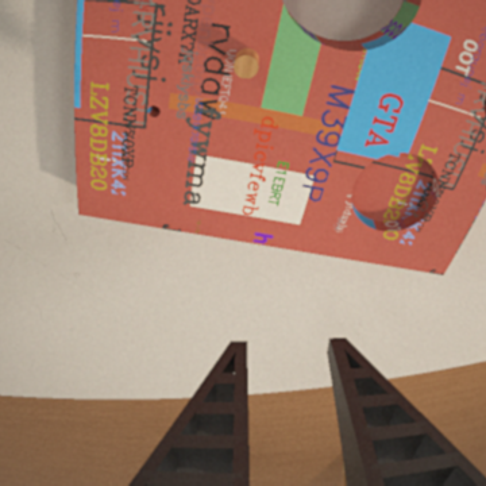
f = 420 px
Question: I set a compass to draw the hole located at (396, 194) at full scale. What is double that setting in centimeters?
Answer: 3.3

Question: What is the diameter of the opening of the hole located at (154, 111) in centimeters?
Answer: 0.4

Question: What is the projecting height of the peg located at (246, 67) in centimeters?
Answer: 1.0

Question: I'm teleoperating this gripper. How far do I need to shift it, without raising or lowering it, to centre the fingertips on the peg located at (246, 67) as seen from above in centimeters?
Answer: 5.5

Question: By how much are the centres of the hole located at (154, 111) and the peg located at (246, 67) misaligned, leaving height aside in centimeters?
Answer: 3.4

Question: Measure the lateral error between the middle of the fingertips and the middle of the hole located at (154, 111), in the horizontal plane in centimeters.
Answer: 5.6

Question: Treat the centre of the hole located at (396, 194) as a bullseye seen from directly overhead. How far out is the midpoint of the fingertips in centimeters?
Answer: 4.2

